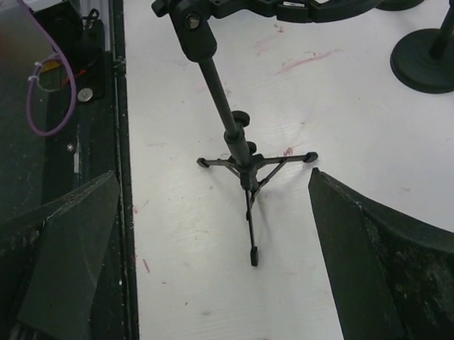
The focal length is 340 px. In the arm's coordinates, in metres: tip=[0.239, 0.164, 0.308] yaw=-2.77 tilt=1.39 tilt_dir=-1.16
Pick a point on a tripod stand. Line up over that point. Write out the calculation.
Tripod stand: pixel (189, 17)
Going straight down, the gripper lands at: (270, 270)
Gap right in the image ≈ -0.010 m
Gap up in the image ≈ 0.089 m
Image right, in the arm's axes = (cos(yaw), sin(yaw)) = (cos(-2.77), sin(-2.77)) = (-0.932, -0.363)
Image up, in the arm's axes = (-sin(yaw), cos(yaw)) = (0.363, -0.932)
Move = gap right × image right + gap up × image up = -0.010 × (-0.932, -0.363) + 0.089 × (0.363, -0.932) = (0.042, -0.079) m
Goal = tip + move = (0.239, 0.164) + (0.042, -0.079) = (0.281, 0.085) m
Length of the move = √(0.042² + (-0.079)²) = 0.089 m
Already lined up (within 0.02 m)? 0.089 ≥ 0.02, so no
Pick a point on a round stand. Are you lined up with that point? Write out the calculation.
Round stand: pixel (426, 74)
Going straight down, the gripper lands at: (270, 270)
Gap right in the image ≈ 0.235 m
Gap up in the image ≈ 0.243 m
Image right, in the arm's axes = (cos(yaw), sin(yaw)) = (cos(-2.77), sin(-2.77)) = (-0.932, -0.363)
Image up, in the arm's axes = (-sin(yaw), cos(yaw)) = (0.363, -0.932)
Move = gap right × image right + gap up × image up = 0.235 × (-0.932, -0.363) + 0.243 × (0.363, -0.932) = (-0.131, -0.312) m
Goal = tip + move = (0.239, 0.164) + (-0.131, -0.312) = (0.108, -0.148) m
Length of the move = √((-0.131)² + (-0.312)²) = 0.338 m
Lined up (within 0.02 m)? 0.338 ≥ 0.02, so no
